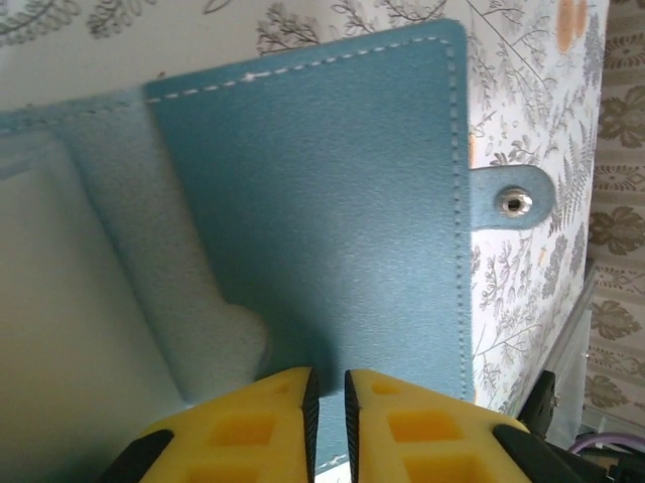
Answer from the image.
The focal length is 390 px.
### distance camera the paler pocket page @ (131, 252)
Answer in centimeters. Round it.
Seen from the camera, the paler pocket page @ (131, 252) lies at a depth of 8 cm.

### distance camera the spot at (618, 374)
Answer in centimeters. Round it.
Seen from the camera, the spot at (618, 374) lies at a depth of 56 cm.

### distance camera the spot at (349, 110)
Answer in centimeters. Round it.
Seen from the camera, the spot at (349, 110) lies at a depth of 8 cm.

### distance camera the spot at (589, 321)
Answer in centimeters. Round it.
Seen from the camera, the spot at (589, 321) lies at a depth of 55 cm.

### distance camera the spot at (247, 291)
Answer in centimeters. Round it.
Seen from the camera, the spot at (247, 291) lies at a depth of 9 cm.

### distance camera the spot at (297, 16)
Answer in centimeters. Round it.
Seen from the camera, the spot at (297, 16) lies at a depth of 11 cm.

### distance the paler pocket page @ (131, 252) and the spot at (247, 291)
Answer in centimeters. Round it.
The vector from the paler pocket page @ (131, 252) to the spot at (247, 291) has a length of 3 cm.

